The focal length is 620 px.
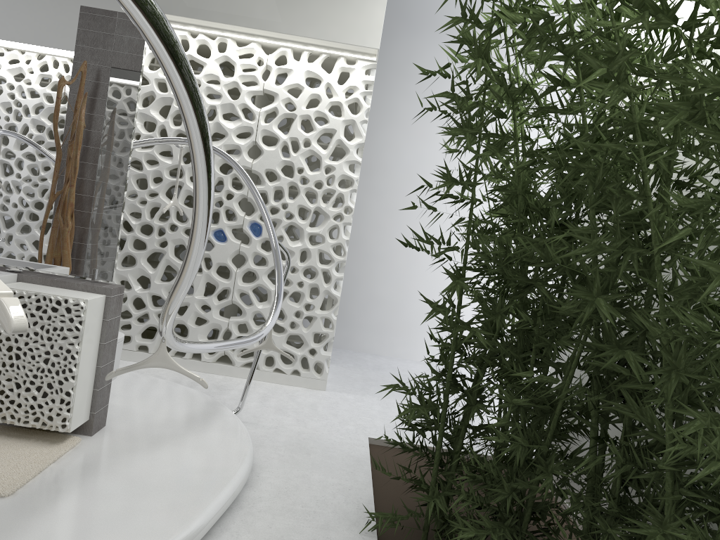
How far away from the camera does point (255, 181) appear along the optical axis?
6.66m

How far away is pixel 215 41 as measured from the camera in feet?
18.8

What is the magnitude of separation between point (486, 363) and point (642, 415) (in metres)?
1.14

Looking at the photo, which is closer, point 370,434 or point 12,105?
point 12,105

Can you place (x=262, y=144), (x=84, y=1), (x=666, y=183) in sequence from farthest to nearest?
1. (x=262, y=144)
2. (x=84, y=1)
3. (x=666, y=183)

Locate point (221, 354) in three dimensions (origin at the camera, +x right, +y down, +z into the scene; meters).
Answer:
(-1.31, 0.80, 5.91)

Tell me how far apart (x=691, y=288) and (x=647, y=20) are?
0.80 m

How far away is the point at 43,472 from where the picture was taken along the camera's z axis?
2987 millimetres

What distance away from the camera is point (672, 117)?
1.92 metres

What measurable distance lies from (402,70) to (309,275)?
2.90 metres

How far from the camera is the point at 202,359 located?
5.88 m

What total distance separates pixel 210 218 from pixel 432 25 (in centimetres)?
690

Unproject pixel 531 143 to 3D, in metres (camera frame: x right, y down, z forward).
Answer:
(1.01, -0.74, 3.66)

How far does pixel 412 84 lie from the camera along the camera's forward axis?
26.3 feet

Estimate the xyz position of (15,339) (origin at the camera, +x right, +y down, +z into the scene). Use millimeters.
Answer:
(-1792, 360, 3239)

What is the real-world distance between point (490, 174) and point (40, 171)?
2.59 meters

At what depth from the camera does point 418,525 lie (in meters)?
3.30

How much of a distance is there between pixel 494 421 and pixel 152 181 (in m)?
3.89

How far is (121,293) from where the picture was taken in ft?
11.9

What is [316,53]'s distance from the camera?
227 inches

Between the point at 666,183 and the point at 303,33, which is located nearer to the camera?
the point at 666,183

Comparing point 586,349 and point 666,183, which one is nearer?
point 666,183

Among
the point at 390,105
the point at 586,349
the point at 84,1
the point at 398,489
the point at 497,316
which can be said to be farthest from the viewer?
the point at 390,105
